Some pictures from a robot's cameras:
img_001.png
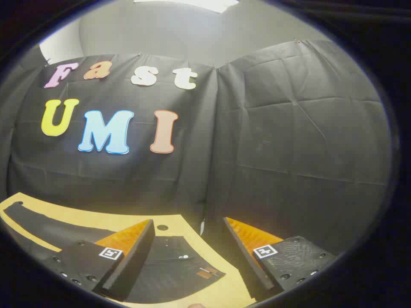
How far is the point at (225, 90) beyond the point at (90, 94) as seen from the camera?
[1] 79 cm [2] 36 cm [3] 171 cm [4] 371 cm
[2]
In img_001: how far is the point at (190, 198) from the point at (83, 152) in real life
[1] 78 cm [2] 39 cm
[1]
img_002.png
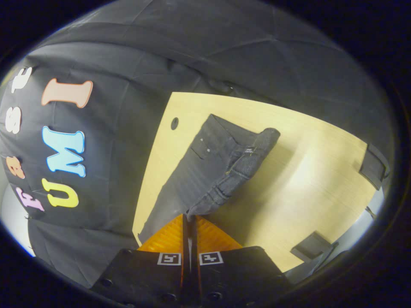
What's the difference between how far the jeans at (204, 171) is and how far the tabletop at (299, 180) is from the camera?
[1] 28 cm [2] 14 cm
[2]
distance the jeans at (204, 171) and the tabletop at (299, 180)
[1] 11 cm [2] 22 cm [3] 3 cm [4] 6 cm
[2]
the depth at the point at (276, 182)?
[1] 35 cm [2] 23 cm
[2]
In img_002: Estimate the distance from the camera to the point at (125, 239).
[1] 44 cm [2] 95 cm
[2]
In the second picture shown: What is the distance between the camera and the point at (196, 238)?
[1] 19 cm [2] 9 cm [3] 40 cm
[2]
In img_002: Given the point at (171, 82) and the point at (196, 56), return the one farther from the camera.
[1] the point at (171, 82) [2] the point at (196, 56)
[1]
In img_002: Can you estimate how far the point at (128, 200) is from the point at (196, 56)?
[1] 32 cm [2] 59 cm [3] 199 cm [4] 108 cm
[4]
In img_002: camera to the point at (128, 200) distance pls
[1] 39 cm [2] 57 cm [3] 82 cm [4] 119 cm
[3]
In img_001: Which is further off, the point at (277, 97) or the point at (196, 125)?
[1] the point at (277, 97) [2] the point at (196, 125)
[2]
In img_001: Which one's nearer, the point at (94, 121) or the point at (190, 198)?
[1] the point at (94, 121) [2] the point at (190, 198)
[1]
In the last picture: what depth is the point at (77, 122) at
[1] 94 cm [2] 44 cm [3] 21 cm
[2]
